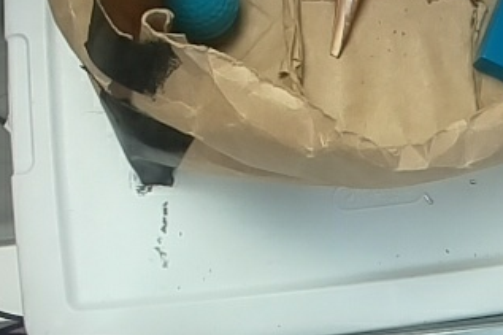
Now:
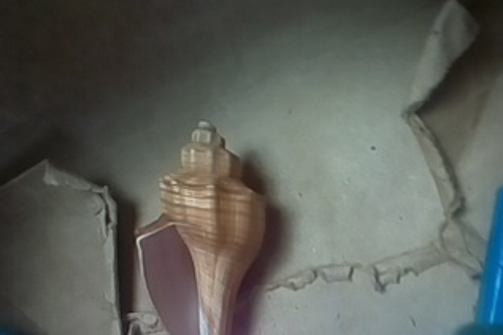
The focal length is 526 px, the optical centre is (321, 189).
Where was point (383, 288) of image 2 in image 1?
[430, 1]
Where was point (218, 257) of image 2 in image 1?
out of view
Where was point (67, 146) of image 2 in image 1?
out of view
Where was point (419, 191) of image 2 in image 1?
out of view
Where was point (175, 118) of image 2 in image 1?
out of view
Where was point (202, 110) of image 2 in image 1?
out of view
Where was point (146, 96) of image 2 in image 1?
out of view
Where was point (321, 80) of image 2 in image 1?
out of view
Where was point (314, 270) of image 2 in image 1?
out of view
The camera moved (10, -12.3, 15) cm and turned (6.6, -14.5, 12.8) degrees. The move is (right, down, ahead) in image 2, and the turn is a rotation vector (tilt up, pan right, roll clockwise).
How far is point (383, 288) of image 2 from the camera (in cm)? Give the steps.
Same point in image 1: (430, 1)
Lens distortion: small
Corrected for the turn = (430, 1) rotated by (-6.6, 14.5, -12.8) degrees = (530, 20)
Disparity in y = 20 - 288 = -268 px
Pixels from centre = 20 - 189 = -169 px
Depth = (focal length * move down - pixels from centre * move ahead) / disparity = (526 * (-12.3) - (-169) * 15) / (-268) = (-6469.8 - (-2535)) / (-268) = -3934.8 / (-268) = 14.7 cm
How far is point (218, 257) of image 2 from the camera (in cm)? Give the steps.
Same point in image 1: out of view, so can't triangulate
Estimated depth ~ 13.8 cm
